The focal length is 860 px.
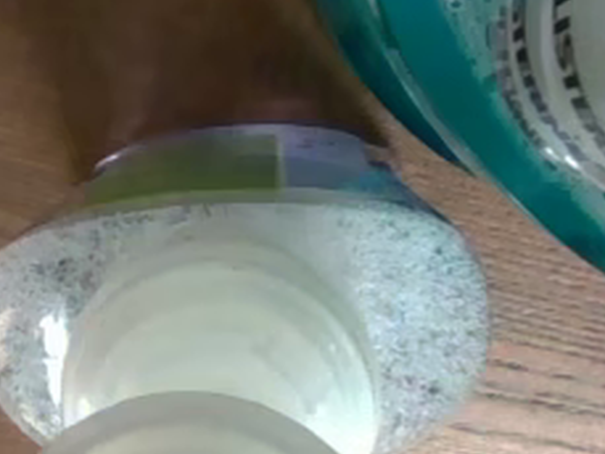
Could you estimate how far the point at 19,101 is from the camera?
0.732ft

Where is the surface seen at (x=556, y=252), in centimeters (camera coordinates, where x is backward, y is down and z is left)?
(-23.9, 0.6, -6.7)

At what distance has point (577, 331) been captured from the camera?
24.5cm

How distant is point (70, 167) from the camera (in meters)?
0.228

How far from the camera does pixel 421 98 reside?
112 millimetres

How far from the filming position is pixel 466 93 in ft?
0.322

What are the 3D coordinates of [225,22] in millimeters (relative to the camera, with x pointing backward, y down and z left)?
(-220, -54, 20)

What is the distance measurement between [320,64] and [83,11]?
0.064m

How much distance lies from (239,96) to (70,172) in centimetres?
5.1

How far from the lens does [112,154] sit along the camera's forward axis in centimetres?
22.8

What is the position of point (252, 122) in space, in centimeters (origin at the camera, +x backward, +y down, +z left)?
(-22.7, -2.8, 1.4)

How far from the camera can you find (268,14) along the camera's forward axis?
0.220 meters

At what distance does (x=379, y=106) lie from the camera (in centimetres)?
22.8

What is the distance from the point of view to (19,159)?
0.227 meters
